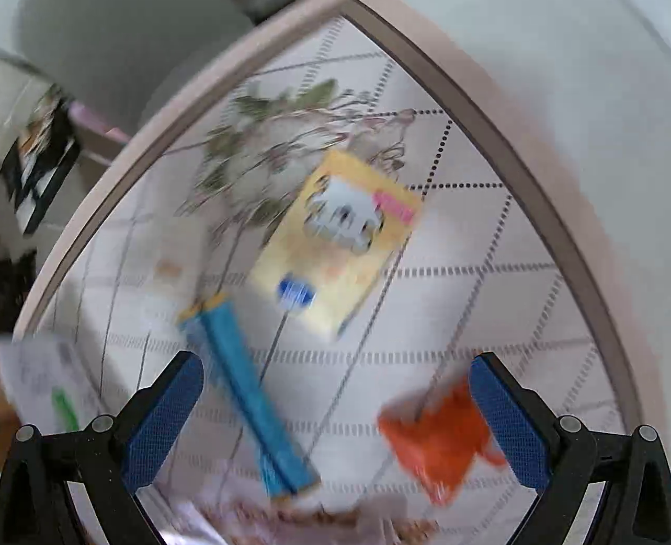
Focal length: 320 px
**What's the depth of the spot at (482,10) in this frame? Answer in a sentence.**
The camera sees the spot at (482,10) at a depth of 19.2 centimetres.

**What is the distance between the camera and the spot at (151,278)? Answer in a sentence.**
In this image, the depth of the spot at (151,278) is roughly 25.0 centimetres.

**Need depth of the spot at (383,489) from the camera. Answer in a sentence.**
The camera is separated from the spot at (383,489) by 21.5 centimetres.

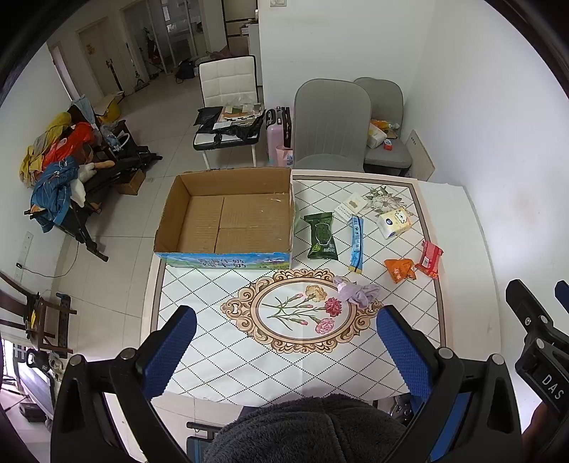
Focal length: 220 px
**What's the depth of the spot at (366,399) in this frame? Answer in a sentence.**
The camera sees the spot at (366,399) at a depth of 40.2 centimetres.

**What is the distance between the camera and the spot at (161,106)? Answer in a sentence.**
In this image, the depth of the spot at (161,106) is roughly 229.5 centimetres.

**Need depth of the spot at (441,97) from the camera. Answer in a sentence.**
The camera is separated from the spot at (441,97) by 72.7 centimetres.

